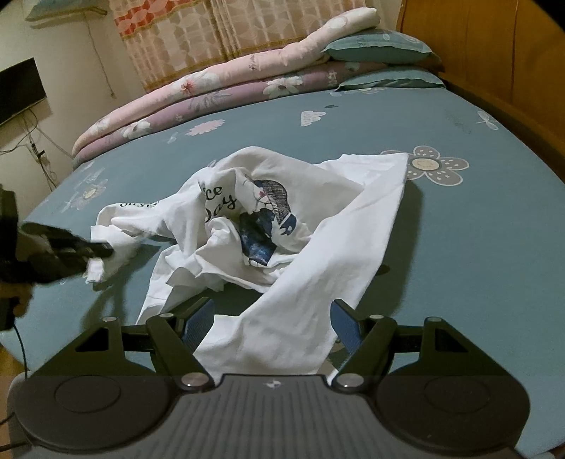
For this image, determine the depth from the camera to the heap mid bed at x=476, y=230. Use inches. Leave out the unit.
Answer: 10.1
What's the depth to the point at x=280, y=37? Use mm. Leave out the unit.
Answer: 1793
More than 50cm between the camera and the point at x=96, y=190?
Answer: Yep.
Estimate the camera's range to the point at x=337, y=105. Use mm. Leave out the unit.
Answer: 695
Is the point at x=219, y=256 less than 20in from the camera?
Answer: Yep.
